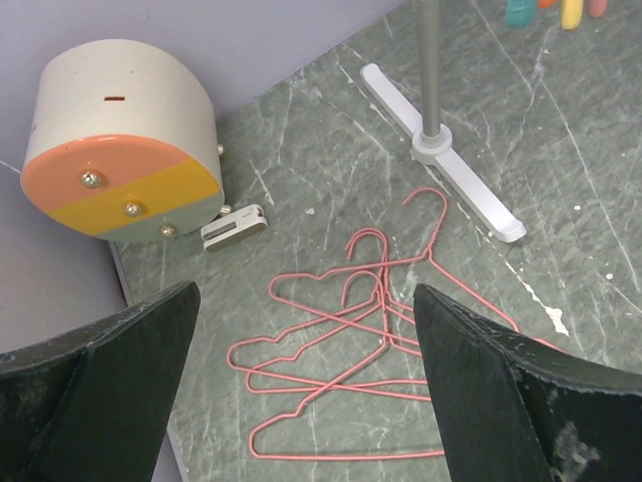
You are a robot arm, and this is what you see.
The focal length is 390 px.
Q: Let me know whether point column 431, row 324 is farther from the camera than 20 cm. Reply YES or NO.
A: NO
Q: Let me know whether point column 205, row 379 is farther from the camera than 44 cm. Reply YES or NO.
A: YES
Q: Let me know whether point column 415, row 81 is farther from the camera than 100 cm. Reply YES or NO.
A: NO
